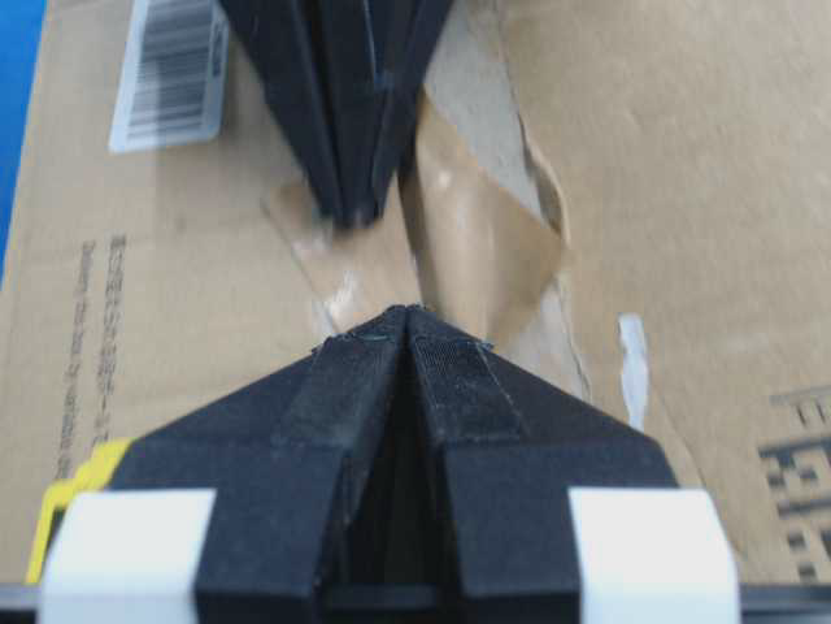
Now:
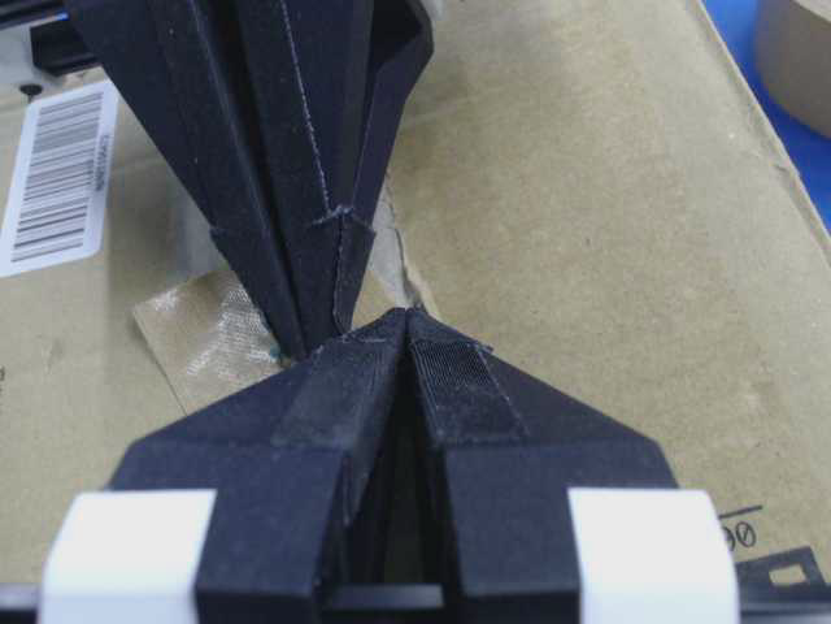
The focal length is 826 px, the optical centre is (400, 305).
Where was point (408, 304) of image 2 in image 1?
[534, 186]
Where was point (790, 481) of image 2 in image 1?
out of view
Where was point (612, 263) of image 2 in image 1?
[742, 151]
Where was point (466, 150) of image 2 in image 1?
[592, 39]
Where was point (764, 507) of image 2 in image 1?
out of view
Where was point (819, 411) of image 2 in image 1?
out of view
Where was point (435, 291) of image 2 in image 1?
[562, 174]
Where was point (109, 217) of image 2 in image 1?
[226, 99]
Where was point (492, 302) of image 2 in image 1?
[620, 185]
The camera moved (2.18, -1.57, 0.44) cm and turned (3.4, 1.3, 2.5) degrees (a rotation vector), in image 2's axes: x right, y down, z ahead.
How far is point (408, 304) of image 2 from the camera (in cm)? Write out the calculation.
In image 1: (534, 186)
Lens distortion: small
With the camera's turn undone = (534, 186) rotated by (-3.4, -1.3, -2.5) degrees = (510, 231)
Parallax in x = 510 - 408 = 102 px
Pixels from centre = 510 - 400 = 110 px
Depth = (focal length * move right - pixels from centre * move ahead) / parallax = (826 * 2.18 - 110 * 0.44) / 102 = (1800.68 - 48.4) / 102 = 1752.28 / 102 = 17.2 cm
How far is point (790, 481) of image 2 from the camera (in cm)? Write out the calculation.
In image 1: out of view, so can't triangulate
Estimated depth ≈ 13.9 cm
